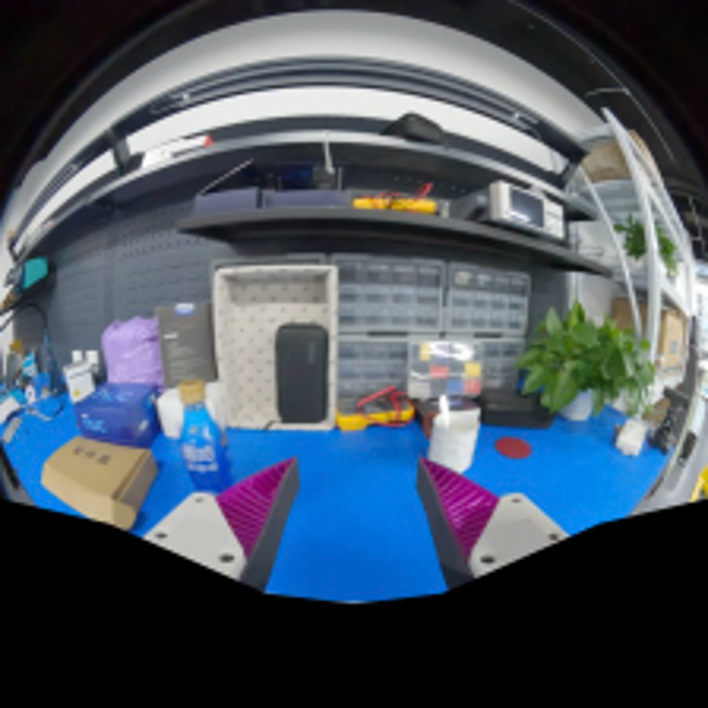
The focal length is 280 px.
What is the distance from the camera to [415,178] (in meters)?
0.702

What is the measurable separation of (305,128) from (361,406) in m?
0.790

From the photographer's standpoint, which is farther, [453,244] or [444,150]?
[453,244]

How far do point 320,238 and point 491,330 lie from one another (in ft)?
1.756

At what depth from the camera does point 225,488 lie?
10.66 inches

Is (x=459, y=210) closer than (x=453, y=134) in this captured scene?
Yes

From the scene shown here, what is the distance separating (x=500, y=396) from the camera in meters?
0.601

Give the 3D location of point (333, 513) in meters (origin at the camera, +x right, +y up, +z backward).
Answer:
(-0.033, -0.235, -0.353)

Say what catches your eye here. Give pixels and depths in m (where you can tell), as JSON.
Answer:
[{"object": "cardboard box", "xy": [99, 475]}, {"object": "blue table", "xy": [355, 475], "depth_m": 0.445}, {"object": "clear container", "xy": [447, 371]}, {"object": "white cup", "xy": [456, 437], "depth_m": 0.412}, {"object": "purple bag", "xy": [134, 352], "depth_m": 0.520}, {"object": "blue bottle", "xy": [203, 444], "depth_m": 0.252}]

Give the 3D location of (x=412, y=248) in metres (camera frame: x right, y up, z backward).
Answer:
(0.165, 0.304, -0.755)

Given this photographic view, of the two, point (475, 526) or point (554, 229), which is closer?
point (475, 526)

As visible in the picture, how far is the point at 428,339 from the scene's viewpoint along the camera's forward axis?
67.0 centimetres

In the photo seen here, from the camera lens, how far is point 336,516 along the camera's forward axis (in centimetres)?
34.7

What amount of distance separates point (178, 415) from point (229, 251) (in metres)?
0.485

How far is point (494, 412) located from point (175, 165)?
40.64 inches

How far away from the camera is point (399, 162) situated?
60.9 cm

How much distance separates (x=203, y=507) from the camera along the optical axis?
0.080 m

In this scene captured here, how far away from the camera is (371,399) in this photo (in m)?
0.632
